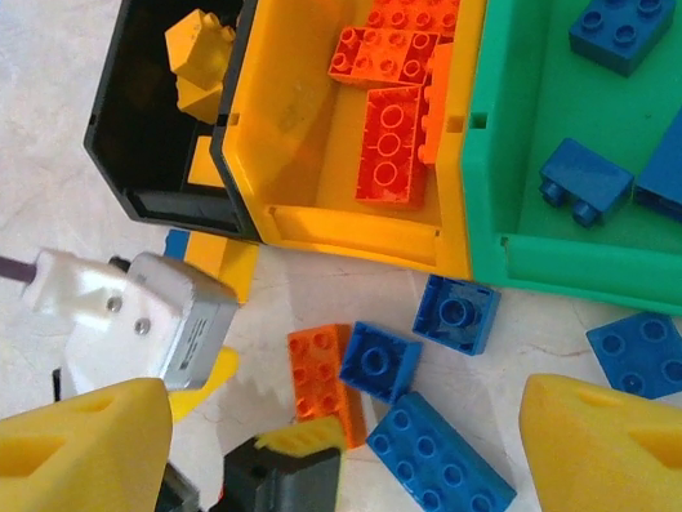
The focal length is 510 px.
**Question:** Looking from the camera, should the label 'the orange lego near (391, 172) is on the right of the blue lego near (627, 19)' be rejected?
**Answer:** yes

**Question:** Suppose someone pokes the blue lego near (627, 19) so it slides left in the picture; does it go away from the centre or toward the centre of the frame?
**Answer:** toward the centre

